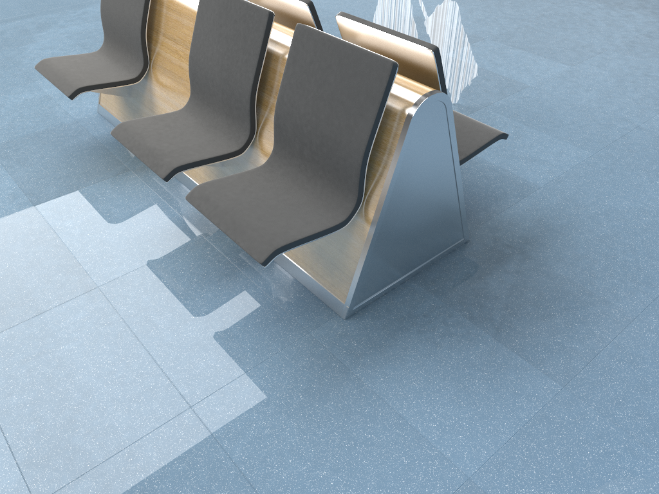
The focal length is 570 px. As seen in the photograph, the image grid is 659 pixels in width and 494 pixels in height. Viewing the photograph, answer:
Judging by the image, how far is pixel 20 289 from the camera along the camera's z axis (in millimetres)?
2272

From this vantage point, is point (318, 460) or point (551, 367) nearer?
point (318, 460)

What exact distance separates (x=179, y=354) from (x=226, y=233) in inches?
18.5

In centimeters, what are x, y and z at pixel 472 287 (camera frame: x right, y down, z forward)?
(57, 16, 227)

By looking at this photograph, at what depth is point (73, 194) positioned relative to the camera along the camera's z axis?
2.79 meters

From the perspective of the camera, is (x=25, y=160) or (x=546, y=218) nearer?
(x=546, y=218)

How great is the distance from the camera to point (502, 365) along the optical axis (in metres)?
1.97

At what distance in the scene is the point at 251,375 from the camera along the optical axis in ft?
6.37

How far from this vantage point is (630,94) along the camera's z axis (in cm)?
365

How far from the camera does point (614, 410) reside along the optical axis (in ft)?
6.01

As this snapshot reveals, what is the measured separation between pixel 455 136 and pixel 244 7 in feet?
3.21

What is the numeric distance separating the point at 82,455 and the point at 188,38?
1858 millimetres

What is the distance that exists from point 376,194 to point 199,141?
0.88 m

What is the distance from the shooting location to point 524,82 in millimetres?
3795

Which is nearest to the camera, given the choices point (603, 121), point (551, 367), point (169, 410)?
point (169, 410)

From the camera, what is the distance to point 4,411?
1.83 m

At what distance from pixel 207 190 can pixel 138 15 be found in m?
1.30

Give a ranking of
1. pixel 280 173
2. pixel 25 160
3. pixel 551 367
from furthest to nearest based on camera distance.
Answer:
pixel 25 160, pixel 280 173, pixel 551 367

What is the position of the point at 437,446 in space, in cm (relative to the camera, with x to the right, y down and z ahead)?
(33, 61, 174)

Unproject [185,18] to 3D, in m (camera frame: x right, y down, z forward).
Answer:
(-0.67, -1.06, 2.66)

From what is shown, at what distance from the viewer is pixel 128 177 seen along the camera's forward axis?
9.54 feet

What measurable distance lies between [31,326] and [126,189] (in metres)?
0.92

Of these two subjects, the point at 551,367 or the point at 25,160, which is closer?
the point at 551,367
